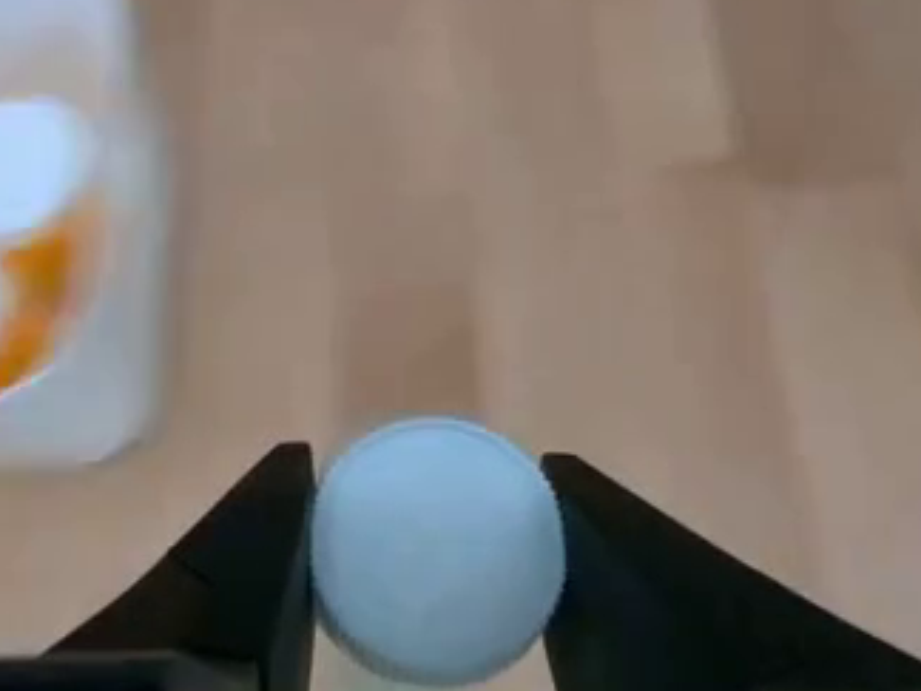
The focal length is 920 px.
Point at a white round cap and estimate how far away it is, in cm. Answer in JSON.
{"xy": [436, 516], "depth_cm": 9.4}
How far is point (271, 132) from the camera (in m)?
0.34
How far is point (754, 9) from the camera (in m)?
0.34
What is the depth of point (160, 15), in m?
0.36
